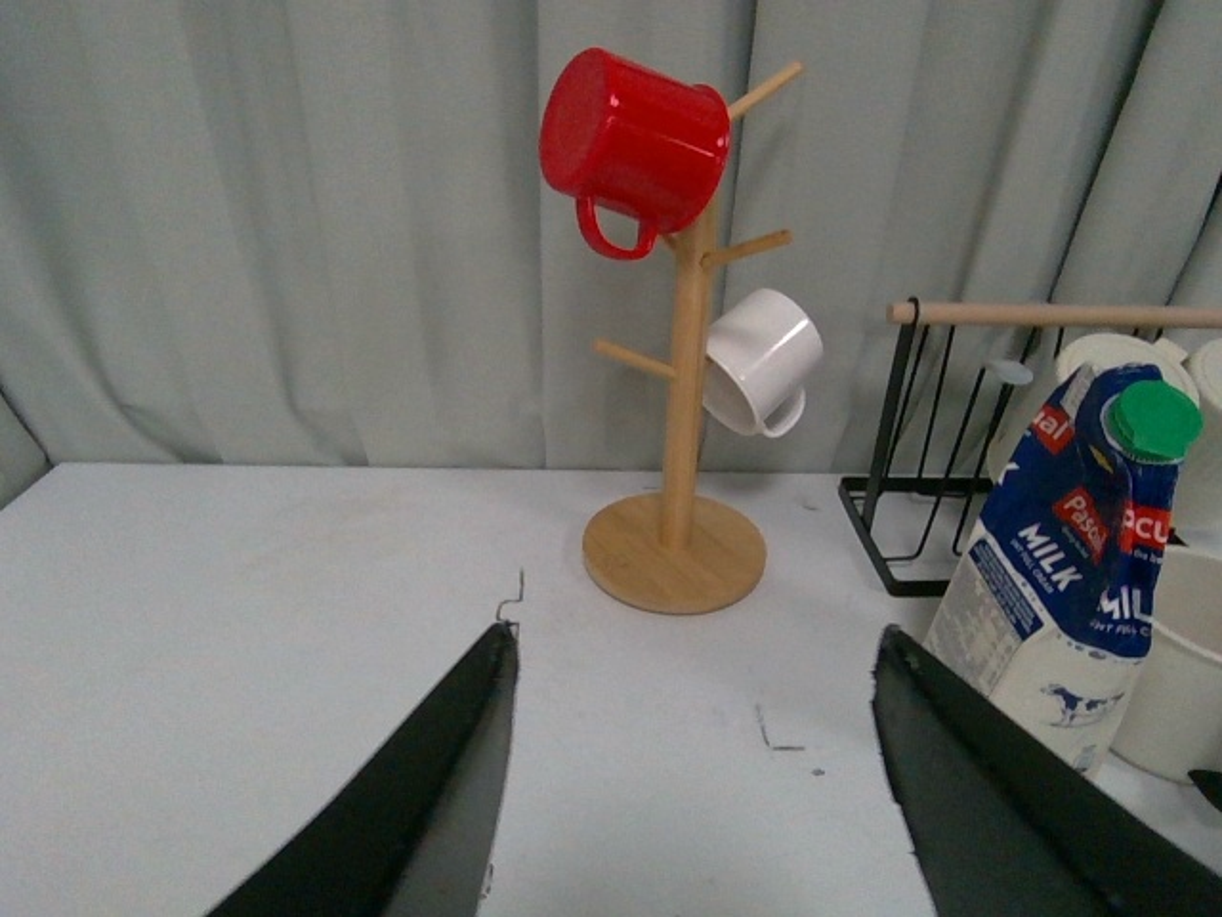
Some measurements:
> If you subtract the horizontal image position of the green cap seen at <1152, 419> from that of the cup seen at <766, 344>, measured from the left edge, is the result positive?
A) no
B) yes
A) no
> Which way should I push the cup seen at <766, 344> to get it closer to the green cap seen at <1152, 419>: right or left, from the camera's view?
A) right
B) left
A) right
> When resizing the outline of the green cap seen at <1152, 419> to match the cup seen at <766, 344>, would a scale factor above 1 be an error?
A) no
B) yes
A) no
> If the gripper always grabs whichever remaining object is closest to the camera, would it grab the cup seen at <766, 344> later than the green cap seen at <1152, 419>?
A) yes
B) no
A) yes
